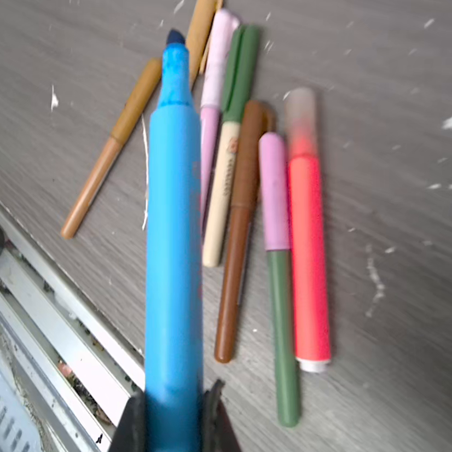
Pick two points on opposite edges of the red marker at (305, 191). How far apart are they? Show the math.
True size ≈ 13.5 cm
Edge pixels: (301, 87), (314, 372)
Size in the image = sqrt((314 - 301)^2 + (372 - 87)^2) = 285 px
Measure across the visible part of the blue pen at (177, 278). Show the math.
True size ≈ 1.3 cm
Edge pixels: (147, 278), (201, 278)
Size in the image = 201 - 147 = 54 px
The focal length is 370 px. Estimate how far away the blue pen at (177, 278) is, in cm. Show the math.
Depth = focal length * true size / size in the image = 370 * 1.3 / 54 = 8.9 cm
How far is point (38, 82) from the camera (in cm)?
33.0
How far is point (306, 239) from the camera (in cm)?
18.2
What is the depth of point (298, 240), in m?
0.184
